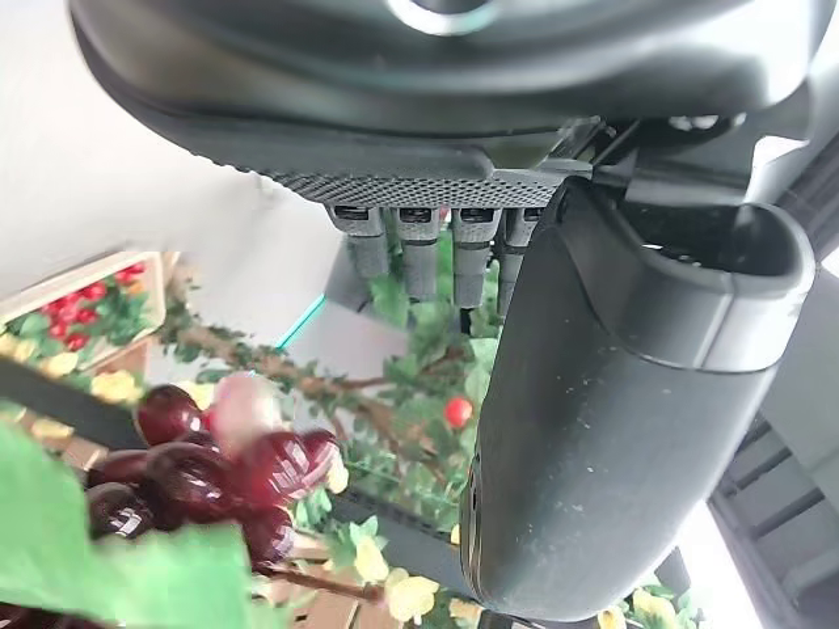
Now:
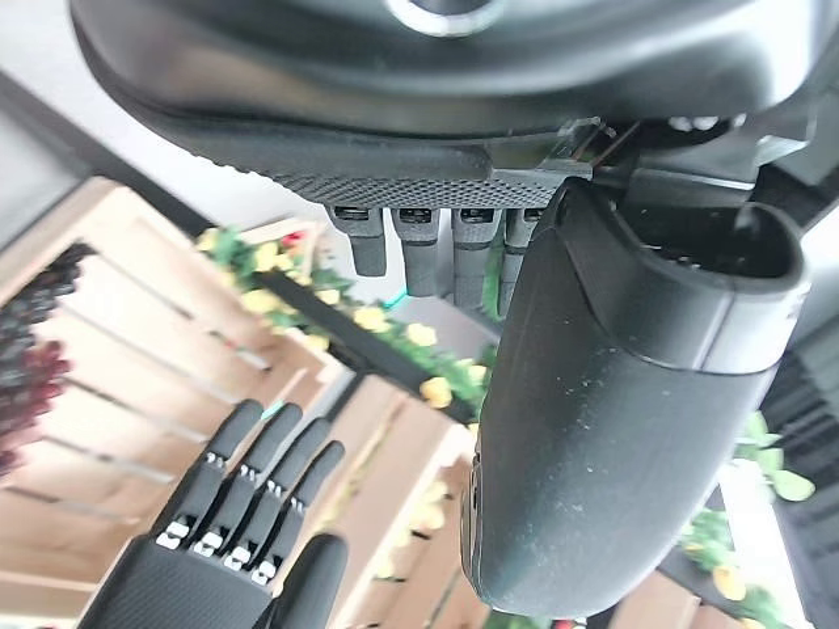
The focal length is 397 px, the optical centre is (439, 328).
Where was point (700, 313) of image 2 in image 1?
on the gripper
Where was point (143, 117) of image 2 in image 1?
on the gripper
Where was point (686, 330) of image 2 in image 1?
on the gripper
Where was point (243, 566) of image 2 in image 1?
out of view
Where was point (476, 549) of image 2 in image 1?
on the gripper
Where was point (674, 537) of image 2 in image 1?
on the gripper
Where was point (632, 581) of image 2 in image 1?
on the gripper
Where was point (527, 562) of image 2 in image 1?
on the gripper
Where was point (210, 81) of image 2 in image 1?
on the gripper
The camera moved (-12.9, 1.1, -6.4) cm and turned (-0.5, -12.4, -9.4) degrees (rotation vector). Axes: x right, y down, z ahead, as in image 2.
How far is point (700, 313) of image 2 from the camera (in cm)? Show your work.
Match in image 1: it moves with the camera, so can't triangulate
Estimated depth: about 4.7 cm
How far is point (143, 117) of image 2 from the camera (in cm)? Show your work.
Match in image 1: it moves with the camera, so can't triangulate
Estimated depth: about 5.4 cm
